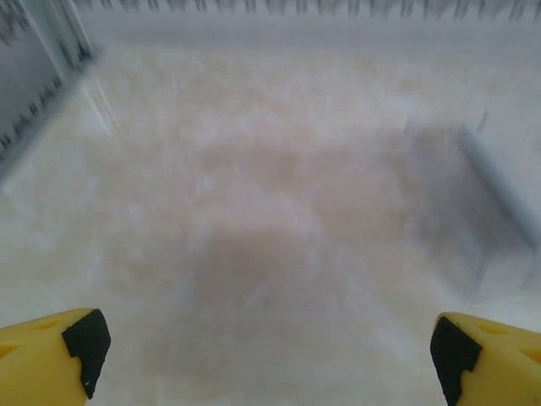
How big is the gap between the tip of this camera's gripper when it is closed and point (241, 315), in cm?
12.0

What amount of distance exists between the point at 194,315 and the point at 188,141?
0.163 meters

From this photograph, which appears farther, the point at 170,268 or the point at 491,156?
the point at 491,156

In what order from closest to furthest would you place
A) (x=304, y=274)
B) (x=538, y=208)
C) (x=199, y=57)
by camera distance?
(x=304, y=274)
(x=538, y=208)
(x=199, y=57)

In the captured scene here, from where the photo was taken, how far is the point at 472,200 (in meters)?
0.258

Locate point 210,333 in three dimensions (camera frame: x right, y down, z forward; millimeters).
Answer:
(-33, 77, 201)

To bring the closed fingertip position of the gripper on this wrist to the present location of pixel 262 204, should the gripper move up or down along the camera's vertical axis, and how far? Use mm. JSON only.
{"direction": "up", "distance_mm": 35}

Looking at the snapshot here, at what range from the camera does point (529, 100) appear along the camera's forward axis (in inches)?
13.15

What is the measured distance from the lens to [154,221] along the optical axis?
0.831 ft

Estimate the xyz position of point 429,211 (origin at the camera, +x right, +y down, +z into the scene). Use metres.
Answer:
(0.126, 0.004, 0.253)

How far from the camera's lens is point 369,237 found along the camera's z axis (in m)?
0.240

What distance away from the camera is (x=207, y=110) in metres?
0.334

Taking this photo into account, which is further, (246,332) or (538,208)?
(538,208)

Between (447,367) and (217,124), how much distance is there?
11.01 inches

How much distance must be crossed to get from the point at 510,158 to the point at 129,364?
0.333 metres

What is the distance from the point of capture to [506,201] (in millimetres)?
257

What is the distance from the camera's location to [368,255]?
0.231m

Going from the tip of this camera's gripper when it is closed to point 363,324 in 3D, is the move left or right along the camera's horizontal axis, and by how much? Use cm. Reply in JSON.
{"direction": "right", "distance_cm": 5.9}

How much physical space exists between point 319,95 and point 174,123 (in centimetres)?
15.1

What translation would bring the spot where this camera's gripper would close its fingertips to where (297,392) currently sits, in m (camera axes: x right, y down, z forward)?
(0.017, 0.068, 0.087)

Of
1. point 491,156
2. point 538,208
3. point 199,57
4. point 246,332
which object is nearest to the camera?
point 246,332

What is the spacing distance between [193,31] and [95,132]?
0.187 metres

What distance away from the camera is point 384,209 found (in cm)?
25.5

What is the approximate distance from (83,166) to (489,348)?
31.0 cm

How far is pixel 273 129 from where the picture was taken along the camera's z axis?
31.4cm

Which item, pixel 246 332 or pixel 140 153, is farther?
pixel 140 153

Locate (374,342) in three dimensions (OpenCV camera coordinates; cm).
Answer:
(6.5, 8.1, 19.5)
